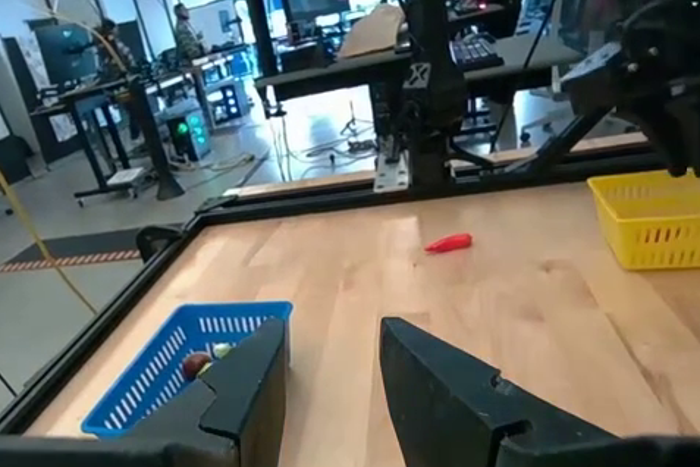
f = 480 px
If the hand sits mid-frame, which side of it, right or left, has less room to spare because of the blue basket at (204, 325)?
left
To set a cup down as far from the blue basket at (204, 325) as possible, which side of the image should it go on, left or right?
right
